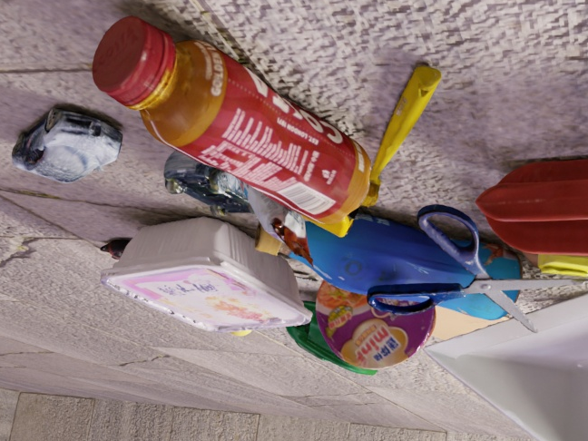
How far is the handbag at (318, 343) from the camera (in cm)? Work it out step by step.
Opposite edges: (304, 301), (372, 375)
Actual size across the line of sight ≈ 12.1 cm
Size in the image = sqrt((372 - 304)^2 + (375 - 301)^2) = 100 px
Focal length ≈ 830 px
Distance = focal length * actual size / size in the image = 830 * 12.1 / 100 = 100.4 cm
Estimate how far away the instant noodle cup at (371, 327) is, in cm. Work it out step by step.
Opposite edges: (314, 310), (430, 336)
Actual size across the line of sight ≈ 11.4 cm
Size in the image = sqrt((430 - 314)^2 + (336 - 310)^2) = 119 px
Distance = focal length * actual size / size in the image = 830 * 11.4 / 119 = 79.5 cm
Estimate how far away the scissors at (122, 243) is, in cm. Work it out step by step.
Opposite edges: (99, 248), (307, 271)
Actual size across the line of sight ≈ 22.2 cm
Size in the image = sqrt((307 - 99)^2 + (271 - 248)^2) = 209 px
Distance = focal length * actual size / size in the image = 830 * 22.2 / 209 = 88.2 cm
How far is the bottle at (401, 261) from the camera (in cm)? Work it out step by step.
Opposite edges: (307, 227), (519, 276)
Actual size across the line of sight ≈ 17.8 cm
Size in the image = sqrt((519 - 307)^2 + (276 - 227)^2) = 218 px
Distance = focal length * actual size / size in the image = 830 * 17.8 / 218 = 67.8 cm
